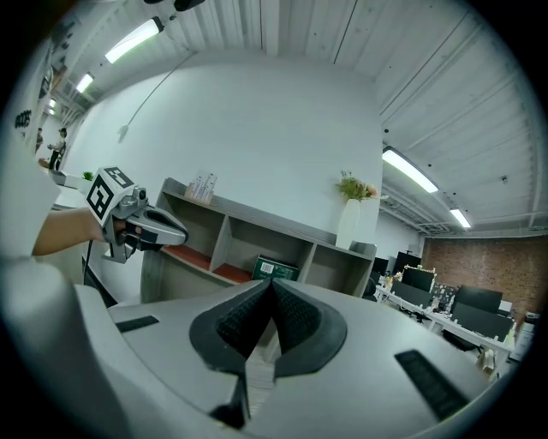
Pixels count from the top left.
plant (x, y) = (x=349, y=219)
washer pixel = Washer not found.
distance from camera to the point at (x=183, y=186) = 528 millimeters.
